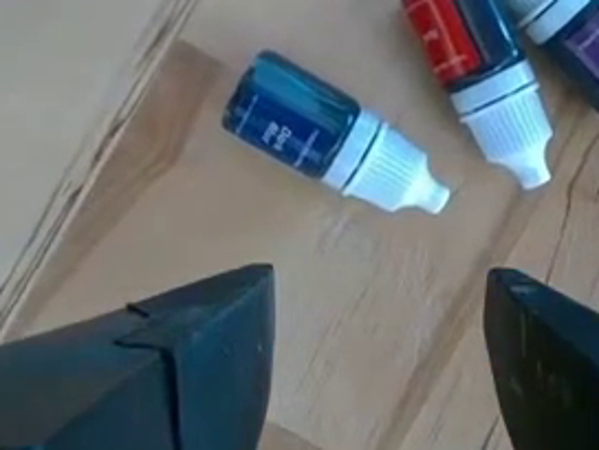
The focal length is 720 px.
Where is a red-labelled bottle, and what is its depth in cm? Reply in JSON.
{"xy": [452, 5], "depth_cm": 14.7}
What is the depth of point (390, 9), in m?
0.161
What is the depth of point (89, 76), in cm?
15.9
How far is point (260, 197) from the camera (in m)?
0.161
